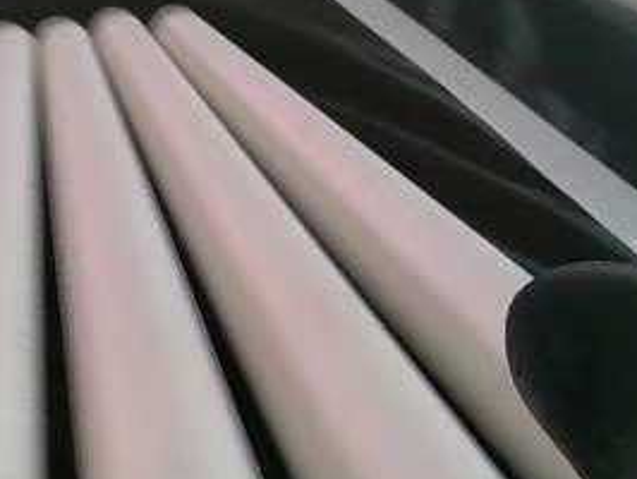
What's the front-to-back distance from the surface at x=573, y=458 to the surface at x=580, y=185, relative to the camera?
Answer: 22.4 cm
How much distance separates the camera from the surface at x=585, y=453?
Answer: 9.5 cm
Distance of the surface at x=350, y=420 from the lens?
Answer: 17.9 cm
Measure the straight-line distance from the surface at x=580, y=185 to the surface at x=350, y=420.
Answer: 17.0 cm
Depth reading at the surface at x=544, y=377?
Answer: 9.8 cm
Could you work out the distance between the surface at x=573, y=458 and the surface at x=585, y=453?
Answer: 0.4 cm
